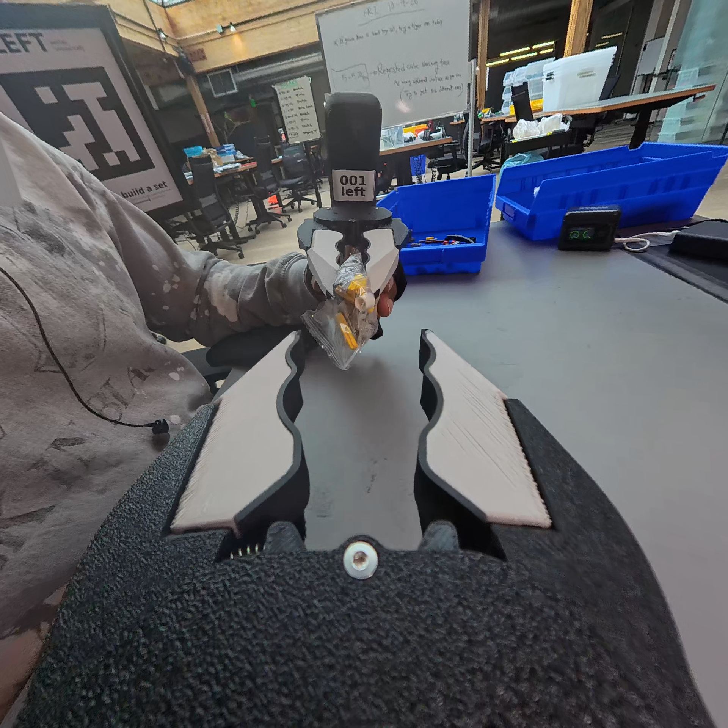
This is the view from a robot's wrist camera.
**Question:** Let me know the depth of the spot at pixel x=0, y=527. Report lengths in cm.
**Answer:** 17.2 cm.

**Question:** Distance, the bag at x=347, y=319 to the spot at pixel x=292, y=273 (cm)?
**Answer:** 23.3 cm.

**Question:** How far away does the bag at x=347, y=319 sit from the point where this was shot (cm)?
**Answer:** 17.1 cm.

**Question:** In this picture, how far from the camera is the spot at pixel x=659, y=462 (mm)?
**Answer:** 211 mm.

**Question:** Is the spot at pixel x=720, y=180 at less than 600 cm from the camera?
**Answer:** Yes.

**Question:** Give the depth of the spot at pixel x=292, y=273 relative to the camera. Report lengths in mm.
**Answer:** 374 mm.

